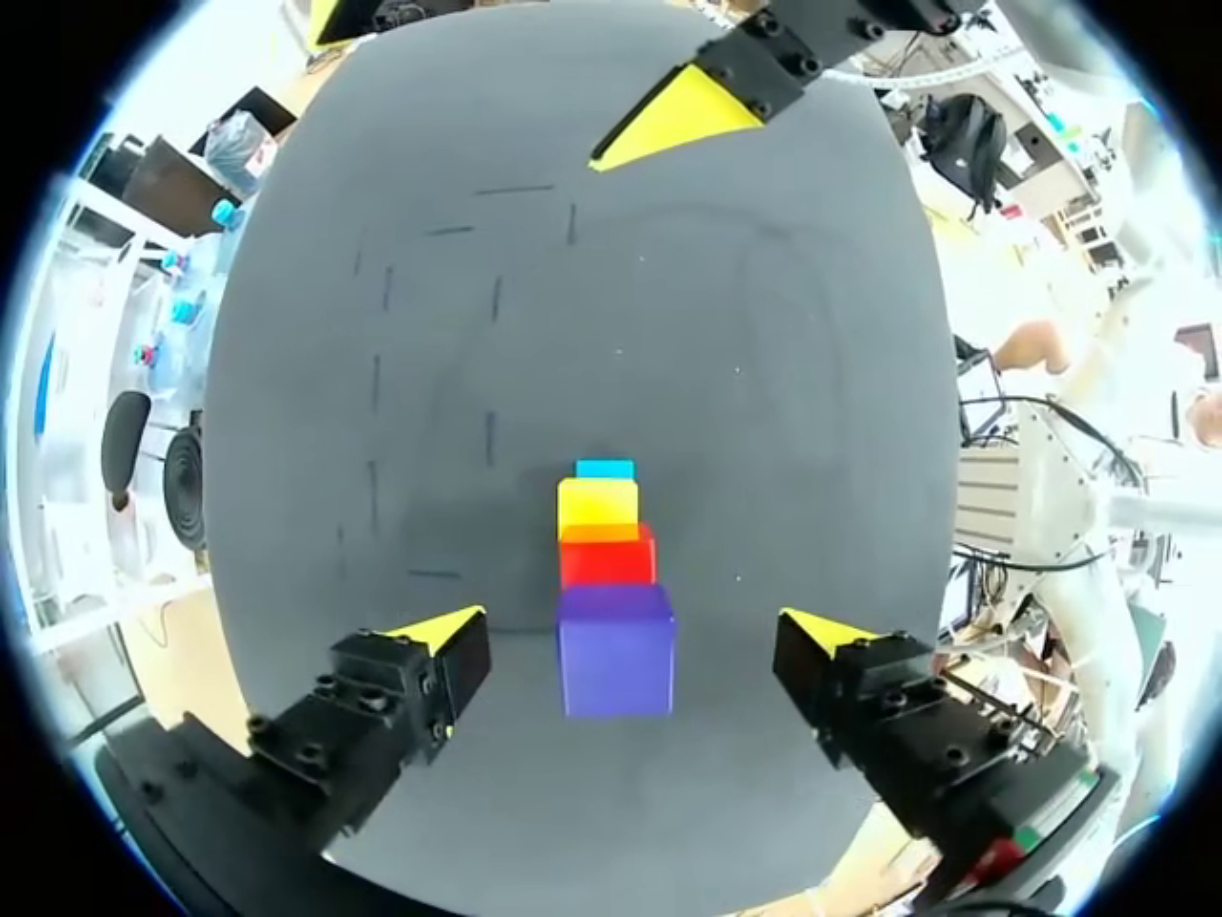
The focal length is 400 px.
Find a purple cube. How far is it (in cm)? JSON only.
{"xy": [617, 629], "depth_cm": 8.8}
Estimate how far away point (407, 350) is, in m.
0.227
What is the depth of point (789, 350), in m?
0.253
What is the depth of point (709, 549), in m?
0.249
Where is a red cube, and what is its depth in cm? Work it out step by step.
Location: (587, 562)
Endpoints: (559, 557), (653, 553)
Size in pixels = sqrt((653 - 559)**2 + (557 - 553)**2) = 94 px
Real size ~ 3.0 cm
Distance = focal length * real size / size in pixels = 400 * 3.0 / 94 = 12.8 cm
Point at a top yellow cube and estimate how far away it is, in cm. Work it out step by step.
Location: (587, 501)
Endpoints: (558, 509), (638, 509)
Size in pixels = 638 - 558 = 80 px
Real size ~ 3.1 cm
Distance = focal length * real size / size in pixels = 400 * 3.1 / 80 = 15.5 cm
